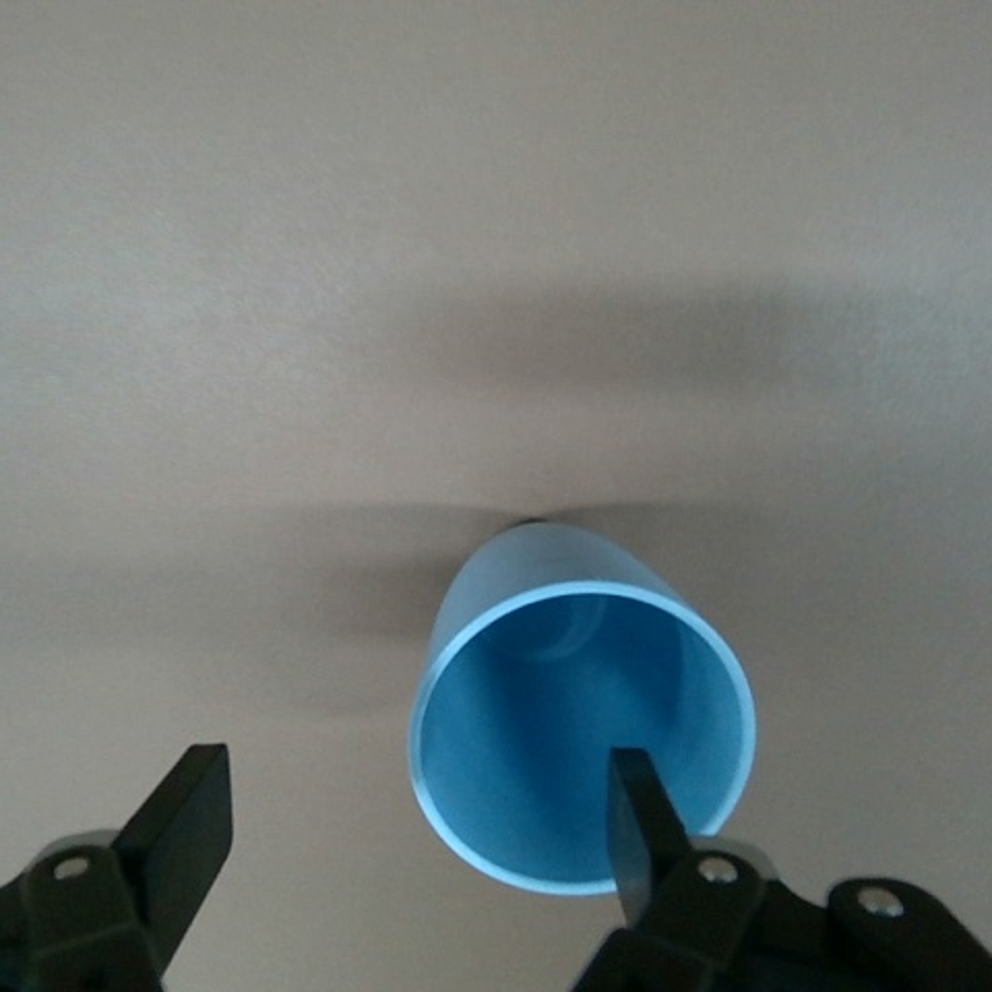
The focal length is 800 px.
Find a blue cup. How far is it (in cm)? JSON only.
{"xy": [569, 656], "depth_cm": 27.6}
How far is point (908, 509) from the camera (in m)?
0.271
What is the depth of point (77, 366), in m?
0.256
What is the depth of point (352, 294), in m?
0.252
